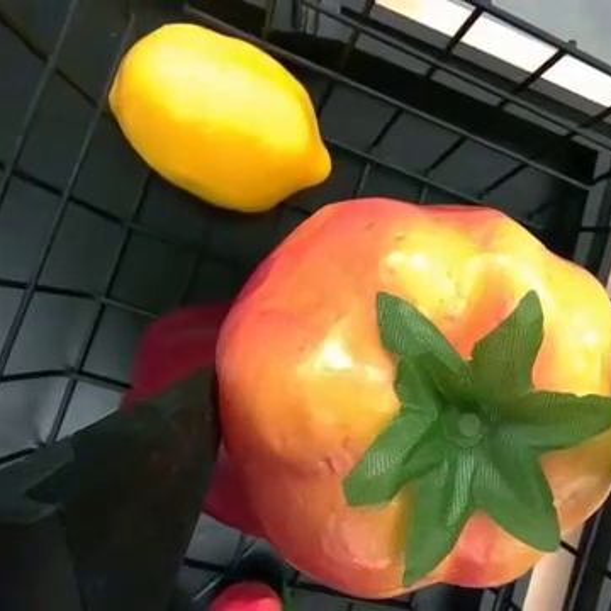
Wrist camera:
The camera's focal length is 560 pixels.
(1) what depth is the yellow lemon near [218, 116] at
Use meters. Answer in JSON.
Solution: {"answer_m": 0.166}
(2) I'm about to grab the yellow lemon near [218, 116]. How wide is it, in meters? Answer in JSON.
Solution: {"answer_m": 0.070}
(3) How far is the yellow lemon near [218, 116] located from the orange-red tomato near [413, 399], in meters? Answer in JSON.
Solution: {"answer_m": 0.119}
